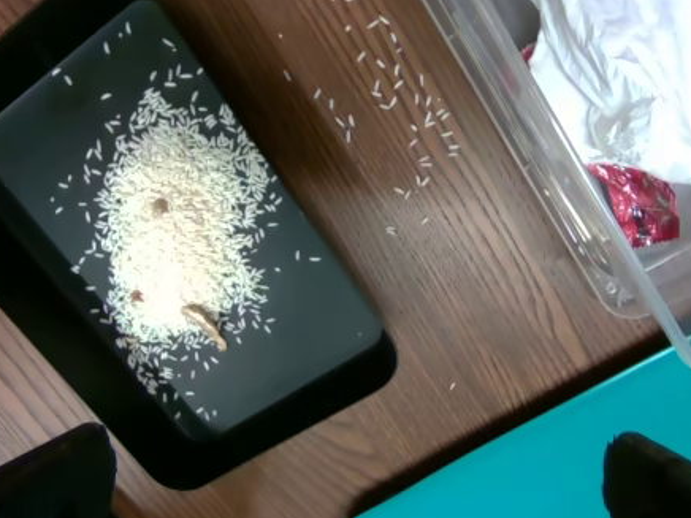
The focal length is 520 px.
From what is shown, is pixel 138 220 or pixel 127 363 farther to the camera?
pixel 127 363

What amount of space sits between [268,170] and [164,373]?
0.523ft

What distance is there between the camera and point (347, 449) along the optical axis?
0.364m

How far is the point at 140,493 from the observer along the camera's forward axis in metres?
0.389

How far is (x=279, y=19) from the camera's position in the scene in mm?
290

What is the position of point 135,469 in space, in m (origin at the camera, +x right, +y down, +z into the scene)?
(-0.156, 0.157, 0.382)

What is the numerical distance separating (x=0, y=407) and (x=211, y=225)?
8.56 inches

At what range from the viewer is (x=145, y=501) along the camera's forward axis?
0.390 metres

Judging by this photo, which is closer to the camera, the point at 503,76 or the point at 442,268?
the point at 503,76

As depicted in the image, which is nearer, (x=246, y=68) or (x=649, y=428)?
(x=246, y=68)

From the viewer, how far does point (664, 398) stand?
0.332 metres

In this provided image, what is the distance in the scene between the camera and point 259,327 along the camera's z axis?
0.340m

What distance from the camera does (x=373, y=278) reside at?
0.327m

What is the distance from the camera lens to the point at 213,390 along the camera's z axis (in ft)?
1.171

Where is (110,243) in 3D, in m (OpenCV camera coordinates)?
(-0.150, -0.010, 0.332)

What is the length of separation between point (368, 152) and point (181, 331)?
0.171 metres

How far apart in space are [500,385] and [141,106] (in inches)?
11.24

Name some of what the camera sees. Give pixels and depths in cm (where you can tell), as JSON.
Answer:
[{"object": "clear tub", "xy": [568, 222]}, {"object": "teal tray", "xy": [519, 476], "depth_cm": 35.7}]
